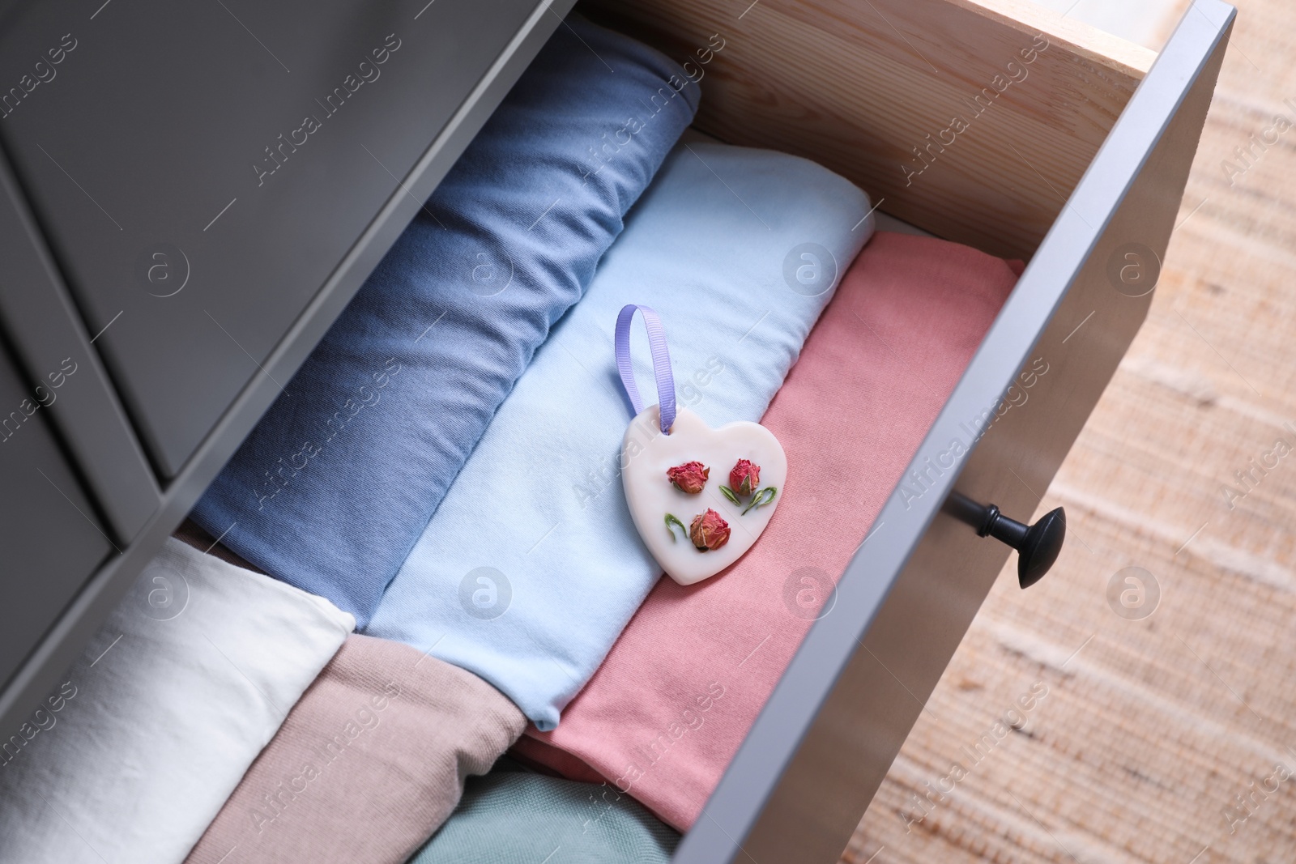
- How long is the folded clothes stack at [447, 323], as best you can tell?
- 286 millimeters
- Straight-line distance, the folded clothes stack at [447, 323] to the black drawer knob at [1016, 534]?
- 267 millimeters
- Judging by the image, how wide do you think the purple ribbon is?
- 24 millimeters
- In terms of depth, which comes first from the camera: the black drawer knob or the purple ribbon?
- The black drawer knob
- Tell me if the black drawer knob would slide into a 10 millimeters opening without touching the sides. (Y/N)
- N
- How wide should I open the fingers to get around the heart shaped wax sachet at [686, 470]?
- 71 millimeters
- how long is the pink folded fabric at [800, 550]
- 283 millimeters
